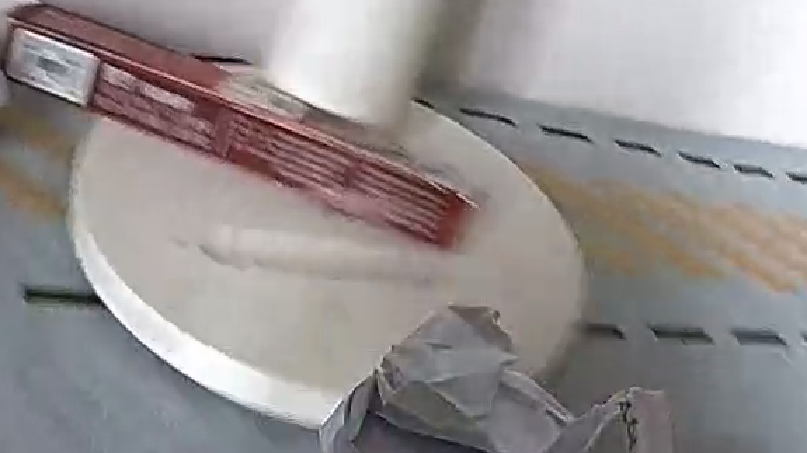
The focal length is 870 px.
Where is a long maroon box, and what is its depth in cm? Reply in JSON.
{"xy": [202, 104], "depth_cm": 25.2}
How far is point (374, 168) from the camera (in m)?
0.259
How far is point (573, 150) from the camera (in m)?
0.401
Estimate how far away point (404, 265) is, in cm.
26.8
